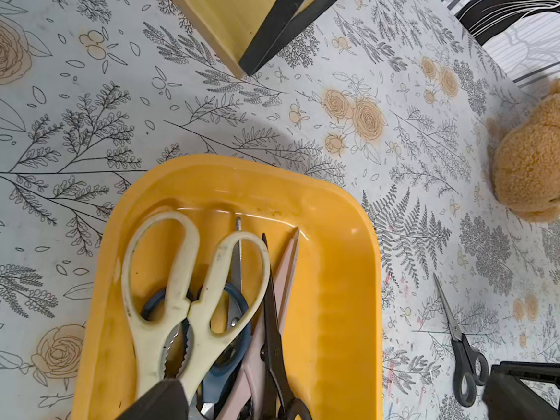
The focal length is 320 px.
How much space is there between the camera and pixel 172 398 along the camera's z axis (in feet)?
0.313

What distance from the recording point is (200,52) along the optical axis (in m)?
0.255

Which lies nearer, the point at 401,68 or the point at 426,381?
the point at 426,381

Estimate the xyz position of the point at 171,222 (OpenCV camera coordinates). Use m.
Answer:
(-0.068, 0.008, 0.223)

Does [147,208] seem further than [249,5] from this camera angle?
No

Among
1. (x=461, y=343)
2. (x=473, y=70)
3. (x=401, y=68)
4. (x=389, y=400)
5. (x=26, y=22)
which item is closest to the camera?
(x=26, y=22)

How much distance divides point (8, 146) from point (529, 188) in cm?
48.4

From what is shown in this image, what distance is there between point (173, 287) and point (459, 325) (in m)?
0.312

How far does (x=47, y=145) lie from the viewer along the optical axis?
0.677 ft

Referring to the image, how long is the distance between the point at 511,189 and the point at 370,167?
217 mm

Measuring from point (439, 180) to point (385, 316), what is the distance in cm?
17.1

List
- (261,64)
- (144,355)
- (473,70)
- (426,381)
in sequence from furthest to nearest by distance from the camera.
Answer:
(473,70) > (426,381) > (261,64) > (144,355)

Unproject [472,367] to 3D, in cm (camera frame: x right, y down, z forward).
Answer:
(21.5, 16.5, 33.3)

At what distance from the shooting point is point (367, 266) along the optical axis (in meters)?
0.223

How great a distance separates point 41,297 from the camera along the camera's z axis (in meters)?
0.195

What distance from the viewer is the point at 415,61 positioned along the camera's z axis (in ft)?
1.236

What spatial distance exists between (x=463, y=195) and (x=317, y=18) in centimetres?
26.1

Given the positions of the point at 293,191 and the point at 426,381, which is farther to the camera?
the point at 426,381

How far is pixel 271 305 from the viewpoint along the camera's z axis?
0.740ft

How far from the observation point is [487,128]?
0.435m

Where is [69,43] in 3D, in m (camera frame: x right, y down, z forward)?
(-0.125, -0.095, 0.219)

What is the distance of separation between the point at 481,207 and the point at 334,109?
0.250m

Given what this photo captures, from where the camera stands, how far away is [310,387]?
24.9 cm
